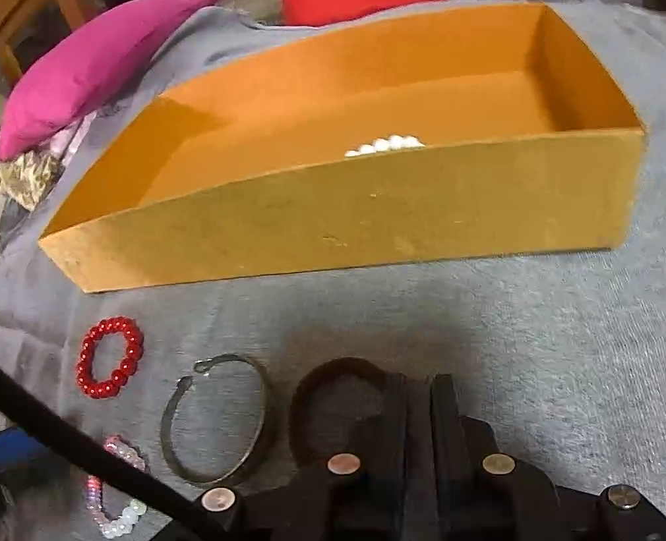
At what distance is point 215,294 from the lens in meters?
0.22

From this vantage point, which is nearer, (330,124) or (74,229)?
(74,229)

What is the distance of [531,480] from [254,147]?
1.019ft

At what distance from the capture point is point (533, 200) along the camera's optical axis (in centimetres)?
13.9

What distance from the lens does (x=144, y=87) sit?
56.1 centimetres

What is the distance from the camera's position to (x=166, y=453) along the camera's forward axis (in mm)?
160

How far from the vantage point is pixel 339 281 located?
192mm

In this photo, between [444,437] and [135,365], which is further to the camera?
[135,365]

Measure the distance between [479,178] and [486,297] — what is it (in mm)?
51

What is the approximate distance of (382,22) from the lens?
26.9cm

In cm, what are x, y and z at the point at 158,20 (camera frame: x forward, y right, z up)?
(54.8, -31.9, 41.5)

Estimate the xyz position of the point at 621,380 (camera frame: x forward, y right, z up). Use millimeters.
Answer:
(114, 102, -40)

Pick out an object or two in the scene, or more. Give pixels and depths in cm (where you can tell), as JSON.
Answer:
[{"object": "black cable", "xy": [31, 422]}, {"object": "dark brown bangle", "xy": [336, 400]}, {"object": "orange box", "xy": [342, 223], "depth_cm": 17.1}]

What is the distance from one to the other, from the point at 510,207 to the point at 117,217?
195 millimetres

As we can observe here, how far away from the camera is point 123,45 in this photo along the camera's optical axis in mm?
501

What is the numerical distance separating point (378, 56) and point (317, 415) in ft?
0.89

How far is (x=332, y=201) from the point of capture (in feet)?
0.53

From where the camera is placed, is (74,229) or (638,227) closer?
(638,227)
